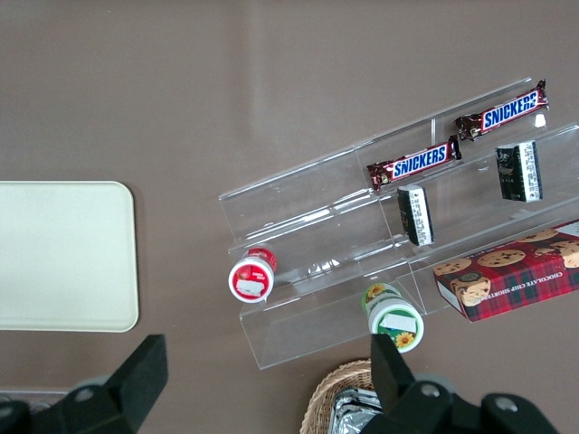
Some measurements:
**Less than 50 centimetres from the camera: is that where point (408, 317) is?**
yes

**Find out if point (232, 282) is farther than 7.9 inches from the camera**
yes

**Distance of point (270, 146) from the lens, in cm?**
Seen from the camera, point (270, 146) lies at a depth of 57.0 centimetres.

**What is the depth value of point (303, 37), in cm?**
Point (303, 37) appears at a camera distance of 54.9 centimetres.

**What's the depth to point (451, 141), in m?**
Point (451, 141) is at a depth of 0.474 metres.

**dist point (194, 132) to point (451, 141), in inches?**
Measured in 3D, the distance from point (194, 132) to point (451, 141) is 15.0 inches.

